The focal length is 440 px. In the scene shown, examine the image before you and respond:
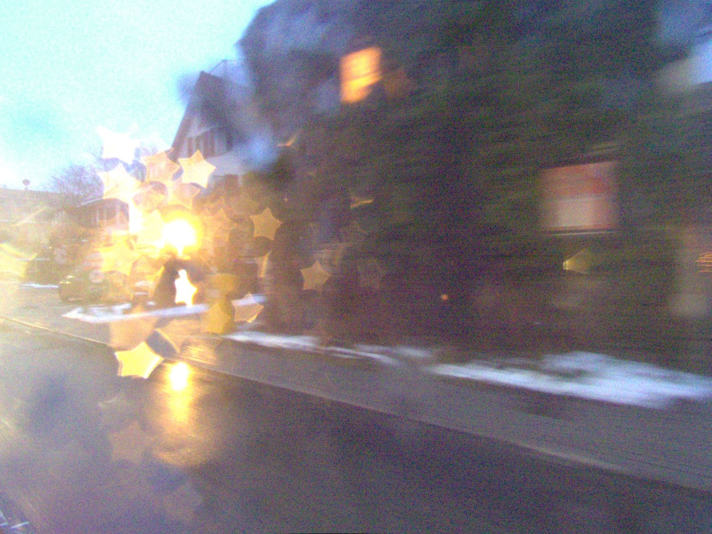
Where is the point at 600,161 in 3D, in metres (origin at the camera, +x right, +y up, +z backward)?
(3.40, 1.43, -6.34)

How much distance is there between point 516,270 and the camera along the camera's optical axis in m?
6.62

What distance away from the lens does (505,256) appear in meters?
6.76

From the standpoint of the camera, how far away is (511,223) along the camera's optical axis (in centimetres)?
634

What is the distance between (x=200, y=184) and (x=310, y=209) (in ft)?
65.3

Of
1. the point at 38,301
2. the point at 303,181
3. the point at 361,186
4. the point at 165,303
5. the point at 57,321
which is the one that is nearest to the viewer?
the point at 361,186

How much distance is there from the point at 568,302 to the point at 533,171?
185 centimetres

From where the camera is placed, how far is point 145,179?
3406 cm

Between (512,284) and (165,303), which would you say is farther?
(165,303)

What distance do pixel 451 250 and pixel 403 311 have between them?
188 centimetres

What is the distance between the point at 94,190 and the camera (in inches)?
1753

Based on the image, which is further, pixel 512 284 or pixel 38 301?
pixel 38 301

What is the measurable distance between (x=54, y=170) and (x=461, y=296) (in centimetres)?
5710

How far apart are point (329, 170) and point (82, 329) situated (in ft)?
26.1

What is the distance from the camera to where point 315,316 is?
8364 millimetres

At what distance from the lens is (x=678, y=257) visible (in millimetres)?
5912

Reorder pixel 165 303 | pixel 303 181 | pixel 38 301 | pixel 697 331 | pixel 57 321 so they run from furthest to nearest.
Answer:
1. pixel 38 301
2. pixel 165 303
3. pixel 57 321
4. pixel 303 181
5. pixel 697 331

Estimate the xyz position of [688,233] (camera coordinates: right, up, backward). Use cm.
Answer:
(425, 42, -589)

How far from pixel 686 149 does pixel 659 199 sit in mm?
661

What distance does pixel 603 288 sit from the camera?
246 inches

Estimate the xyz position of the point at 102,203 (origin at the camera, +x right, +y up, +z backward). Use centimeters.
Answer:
(-2010, 488, -3433)

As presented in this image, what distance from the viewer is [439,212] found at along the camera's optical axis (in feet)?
19.5

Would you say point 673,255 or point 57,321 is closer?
point 673,255
